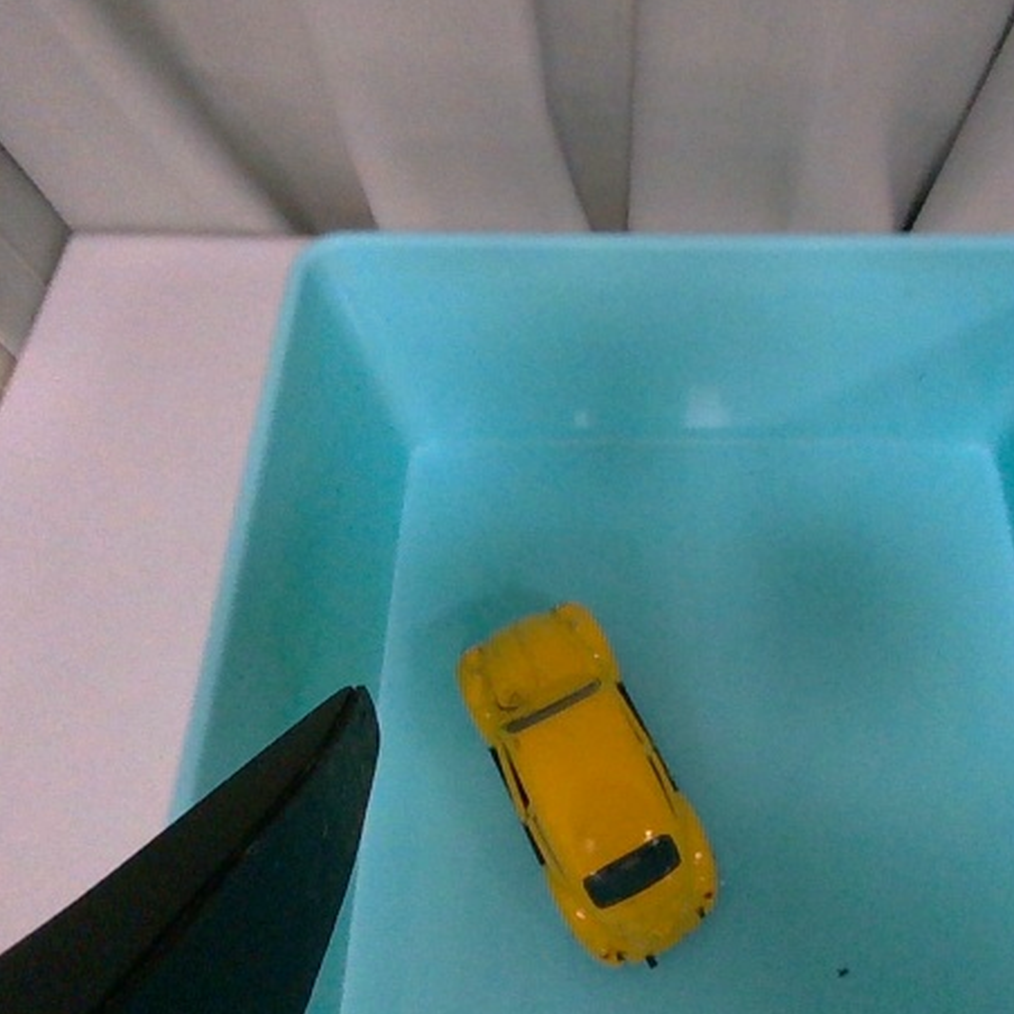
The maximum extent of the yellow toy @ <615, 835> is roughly 103 millimeters.
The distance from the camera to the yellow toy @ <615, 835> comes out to 241 millimeters.
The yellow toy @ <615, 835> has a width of 43 millimeters.
